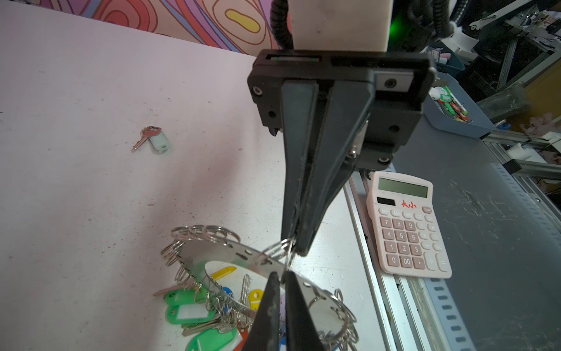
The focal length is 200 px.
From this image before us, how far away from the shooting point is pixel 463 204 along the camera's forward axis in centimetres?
40.1

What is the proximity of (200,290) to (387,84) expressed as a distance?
0.250 metres

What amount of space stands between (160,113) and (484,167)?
0.746m

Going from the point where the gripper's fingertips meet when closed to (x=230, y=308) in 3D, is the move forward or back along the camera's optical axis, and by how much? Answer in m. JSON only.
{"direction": "forward", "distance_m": 0.119}

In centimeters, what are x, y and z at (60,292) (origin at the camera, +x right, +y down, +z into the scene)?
(-21.6, 11.0, 19.2)

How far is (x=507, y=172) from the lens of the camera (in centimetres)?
52.2

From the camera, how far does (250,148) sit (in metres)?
0.351

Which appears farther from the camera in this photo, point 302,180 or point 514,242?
point 514,242

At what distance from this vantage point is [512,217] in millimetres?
415

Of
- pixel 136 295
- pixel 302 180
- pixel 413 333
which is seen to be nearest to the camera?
pixel 302 180

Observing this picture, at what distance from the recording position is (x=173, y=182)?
28.2 cm

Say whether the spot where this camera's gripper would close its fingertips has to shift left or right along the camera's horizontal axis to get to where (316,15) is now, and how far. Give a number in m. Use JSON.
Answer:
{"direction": "right", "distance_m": 0.017}

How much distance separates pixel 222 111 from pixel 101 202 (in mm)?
230

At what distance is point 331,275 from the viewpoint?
0.265 metres

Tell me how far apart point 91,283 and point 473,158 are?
768mm

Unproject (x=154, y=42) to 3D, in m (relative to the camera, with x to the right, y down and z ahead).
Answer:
(-0.296, -0.282, 0.455)

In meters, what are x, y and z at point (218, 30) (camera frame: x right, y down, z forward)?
(-0.176, -0.370, 0.545)

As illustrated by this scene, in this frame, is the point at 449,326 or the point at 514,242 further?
the point at 514,242

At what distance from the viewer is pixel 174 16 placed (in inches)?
20.36

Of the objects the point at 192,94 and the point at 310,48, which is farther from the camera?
the point at 192,94

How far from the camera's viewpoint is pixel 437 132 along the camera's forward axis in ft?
1.766

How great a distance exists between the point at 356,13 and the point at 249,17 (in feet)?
1.803

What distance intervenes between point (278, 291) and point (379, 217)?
0.886ft

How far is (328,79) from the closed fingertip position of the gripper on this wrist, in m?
0.099

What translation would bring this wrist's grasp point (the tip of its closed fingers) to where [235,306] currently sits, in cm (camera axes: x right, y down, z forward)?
(-5.0, 8.4, 11.5)

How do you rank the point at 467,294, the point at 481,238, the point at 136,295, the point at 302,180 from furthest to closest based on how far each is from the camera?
the point at 481,238 → the point at 467,294 → the point at 136,295 → the point at 302,180

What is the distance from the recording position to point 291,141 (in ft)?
0.321
